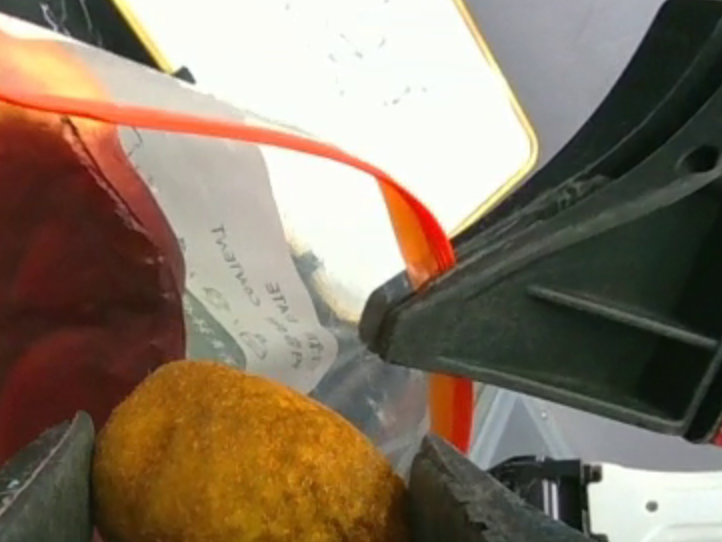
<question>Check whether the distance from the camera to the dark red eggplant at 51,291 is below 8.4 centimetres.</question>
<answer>Nope.</answer>
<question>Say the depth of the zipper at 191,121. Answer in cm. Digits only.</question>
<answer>17.5</answer>
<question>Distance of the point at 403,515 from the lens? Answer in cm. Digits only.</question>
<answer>13.0</answer>
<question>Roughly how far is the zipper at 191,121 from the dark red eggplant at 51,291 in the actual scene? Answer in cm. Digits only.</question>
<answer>4.5</answer>
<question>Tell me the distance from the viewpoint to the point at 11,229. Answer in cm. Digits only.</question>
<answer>16.2</answer>
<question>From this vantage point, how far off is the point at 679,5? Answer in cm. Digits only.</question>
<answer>23.3</answer>
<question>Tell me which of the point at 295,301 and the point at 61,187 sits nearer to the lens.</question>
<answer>point at 61,187</answer>
